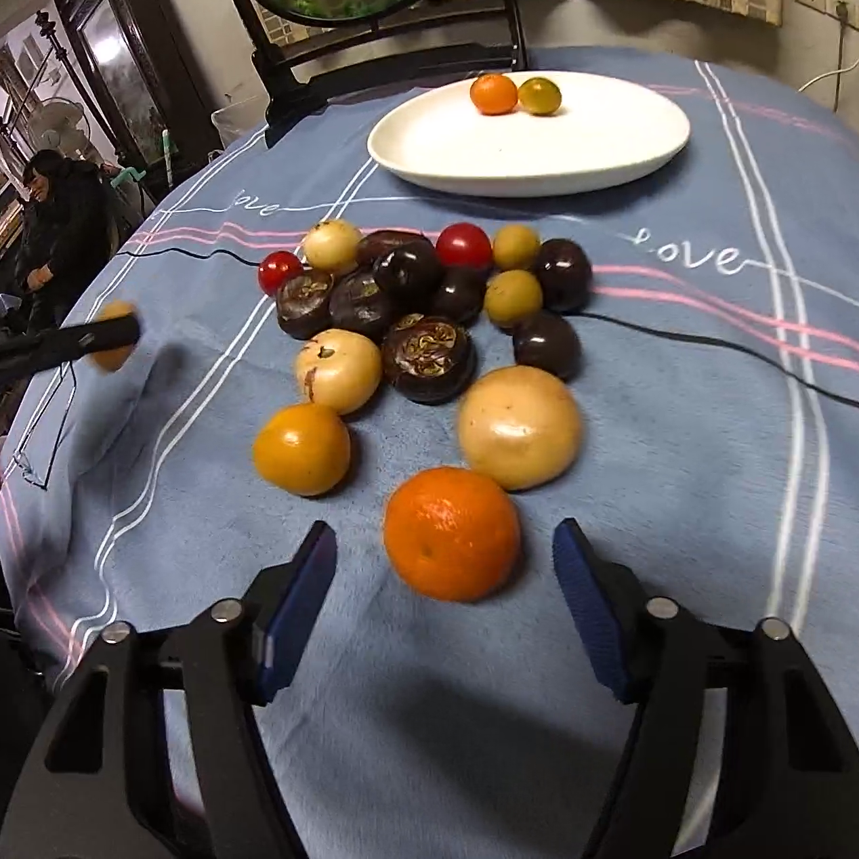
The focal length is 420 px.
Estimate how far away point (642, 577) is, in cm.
12.5
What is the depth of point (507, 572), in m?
0.124
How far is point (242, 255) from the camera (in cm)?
28.9
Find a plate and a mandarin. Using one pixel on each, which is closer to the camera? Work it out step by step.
Plate: pixel (588, 155), depth ≈ 24.8 cm
Mandarin: pixel (452, 532), depth ≈ 11.8 cm
Comparison: 11.8 < 24.8
Closer: mandarin
